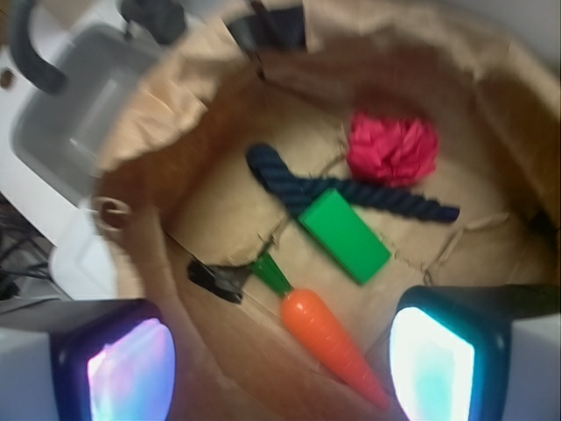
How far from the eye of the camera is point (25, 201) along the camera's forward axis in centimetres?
30.6

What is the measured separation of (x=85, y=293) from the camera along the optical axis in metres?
0.245

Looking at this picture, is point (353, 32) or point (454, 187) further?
point (454, 187)

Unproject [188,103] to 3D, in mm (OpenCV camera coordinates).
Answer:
(-39, -56, 144)

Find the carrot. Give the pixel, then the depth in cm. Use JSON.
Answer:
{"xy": [329, 338], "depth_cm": 18.0}

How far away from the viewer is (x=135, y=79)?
364mm

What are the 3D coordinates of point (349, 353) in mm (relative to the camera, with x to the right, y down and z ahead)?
(51, 87, 179)

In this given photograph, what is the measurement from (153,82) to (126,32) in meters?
0.234

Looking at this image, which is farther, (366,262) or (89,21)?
(89,21)

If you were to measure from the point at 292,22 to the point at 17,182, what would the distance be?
35.3 centimetres

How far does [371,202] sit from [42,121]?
39.5 cm

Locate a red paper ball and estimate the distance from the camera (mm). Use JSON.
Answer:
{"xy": [392, 147], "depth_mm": 174}

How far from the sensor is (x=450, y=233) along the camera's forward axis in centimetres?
19.6

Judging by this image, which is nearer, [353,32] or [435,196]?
[353,32]

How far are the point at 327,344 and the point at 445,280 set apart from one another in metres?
0.090

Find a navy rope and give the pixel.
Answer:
(350, 190)

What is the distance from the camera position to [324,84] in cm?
22.1

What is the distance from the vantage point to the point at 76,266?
249 millimetres

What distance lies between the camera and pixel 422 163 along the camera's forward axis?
18.3 centimetres

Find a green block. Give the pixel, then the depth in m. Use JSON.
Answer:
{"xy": [343, 235], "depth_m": 0.182}

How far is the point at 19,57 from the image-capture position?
194 millimetres
